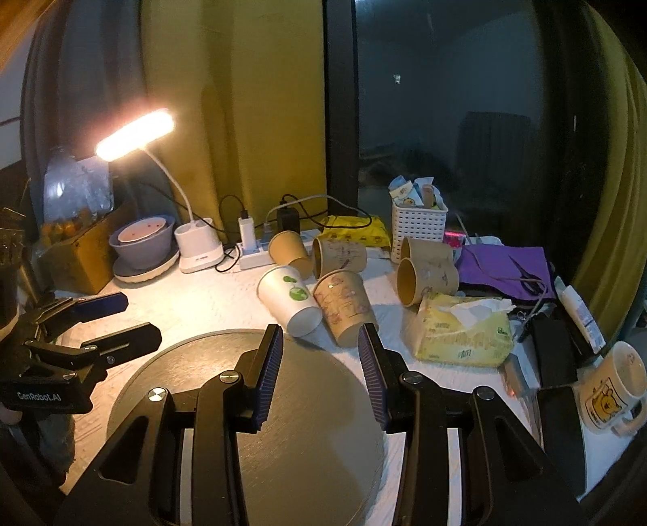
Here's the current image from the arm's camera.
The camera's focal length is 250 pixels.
Question: What's the camera depth reading for the surface at column 485, row 104, in m?
Answer: 0.489 m.

Question: Find the distance between the surface at column 493, row 225 and the brown printed cup at column 344, row 307. In m, please.
Answer: 0.732 m.

Question: please estimate depth for the white basket
In m, please.
Answer: 0.420 m.

Question: Given the surface at column 421, row 164 and the surface at column 349, row 367, return the one closer to the camera.
Answer: The surface at column 349, row 367.

